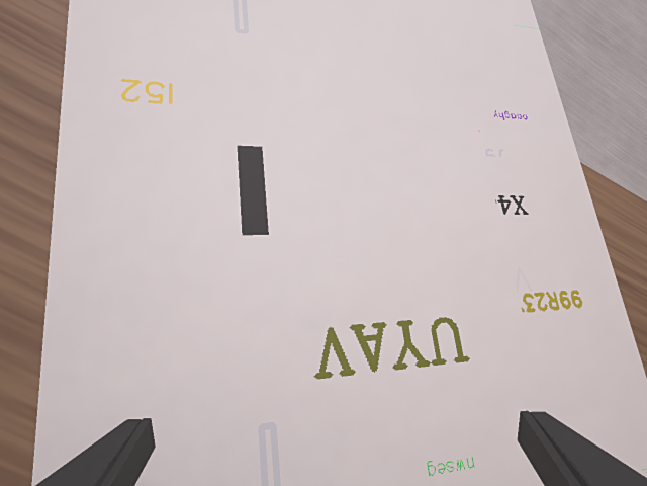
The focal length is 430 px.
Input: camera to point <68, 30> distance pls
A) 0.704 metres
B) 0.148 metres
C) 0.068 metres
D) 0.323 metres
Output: B
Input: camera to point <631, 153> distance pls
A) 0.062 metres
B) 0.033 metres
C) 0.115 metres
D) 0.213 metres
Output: D
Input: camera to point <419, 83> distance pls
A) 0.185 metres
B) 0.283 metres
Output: A
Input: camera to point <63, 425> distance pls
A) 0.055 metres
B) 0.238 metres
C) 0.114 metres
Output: C
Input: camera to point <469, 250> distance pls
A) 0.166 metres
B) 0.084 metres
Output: A
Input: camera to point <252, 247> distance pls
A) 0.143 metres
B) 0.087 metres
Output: A
